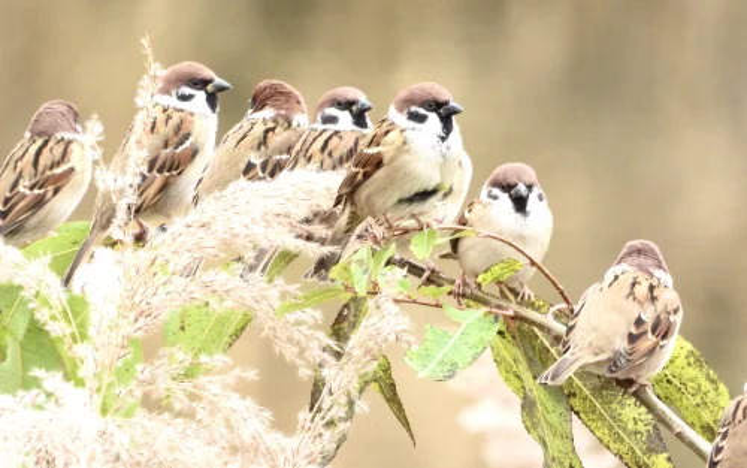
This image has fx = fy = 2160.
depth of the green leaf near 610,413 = 98 centimetres
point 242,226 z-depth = 88 centimetres
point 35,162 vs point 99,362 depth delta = 43 centimetres
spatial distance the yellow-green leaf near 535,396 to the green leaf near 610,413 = 4 centimetres
